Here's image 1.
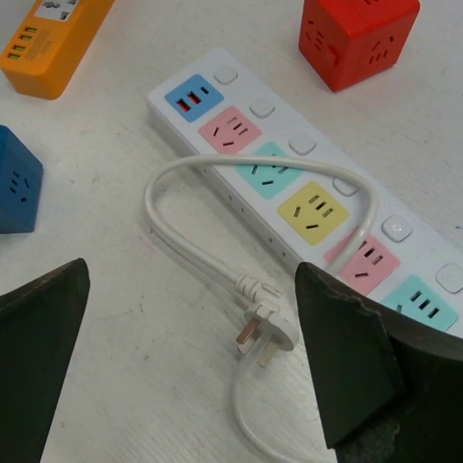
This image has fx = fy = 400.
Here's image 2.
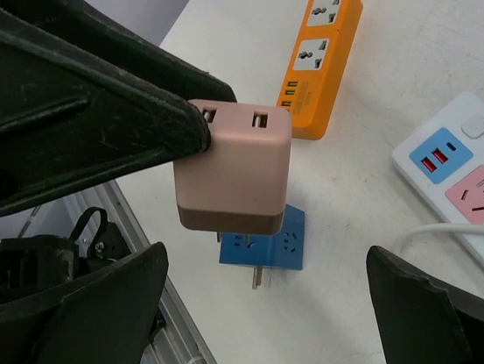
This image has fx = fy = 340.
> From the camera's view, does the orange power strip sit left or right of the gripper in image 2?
Right
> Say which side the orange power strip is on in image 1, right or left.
Left
